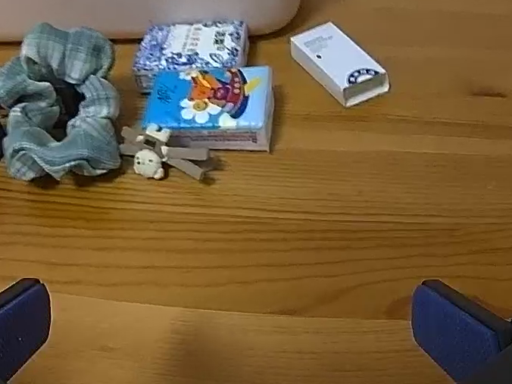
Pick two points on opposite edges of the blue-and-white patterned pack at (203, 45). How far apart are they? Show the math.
True size ~ 7.1 cm
Edge pixels: (133, 63), (247, 34)
Apparent size = sqrt((247 - 133)**2 + (63 - 34)**2) = 118 px
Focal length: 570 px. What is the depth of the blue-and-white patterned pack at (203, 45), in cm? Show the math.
Depth = focal length * true size / apparent size = 570 * 7.1 / 118 = 34.3 cm
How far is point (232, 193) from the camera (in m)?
0.278
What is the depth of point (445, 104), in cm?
31.0
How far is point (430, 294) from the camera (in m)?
0.123
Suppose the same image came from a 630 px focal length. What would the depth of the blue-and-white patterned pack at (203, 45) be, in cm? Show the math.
Depth = focal length * true size / apparent size = 630 * 7.1 / 118 = 37.9 cm
